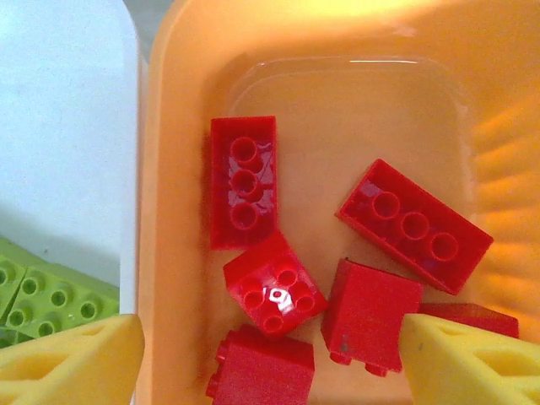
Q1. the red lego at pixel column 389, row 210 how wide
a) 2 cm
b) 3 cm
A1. b

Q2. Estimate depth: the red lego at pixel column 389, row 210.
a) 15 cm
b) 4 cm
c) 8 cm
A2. a

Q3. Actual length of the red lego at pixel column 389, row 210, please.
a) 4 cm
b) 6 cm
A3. b

